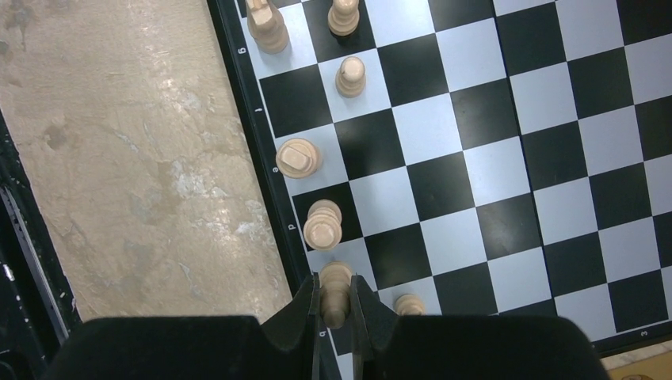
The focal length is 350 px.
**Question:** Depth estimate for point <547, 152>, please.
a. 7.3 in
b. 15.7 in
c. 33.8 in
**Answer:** a

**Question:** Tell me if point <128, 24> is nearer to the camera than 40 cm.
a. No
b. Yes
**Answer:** b

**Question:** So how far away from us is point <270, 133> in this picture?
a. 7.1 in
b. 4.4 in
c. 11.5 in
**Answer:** a

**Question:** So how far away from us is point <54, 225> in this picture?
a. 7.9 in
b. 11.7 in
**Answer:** a

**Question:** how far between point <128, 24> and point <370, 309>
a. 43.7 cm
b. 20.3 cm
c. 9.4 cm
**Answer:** b

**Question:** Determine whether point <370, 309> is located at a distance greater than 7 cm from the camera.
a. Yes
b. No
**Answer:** a

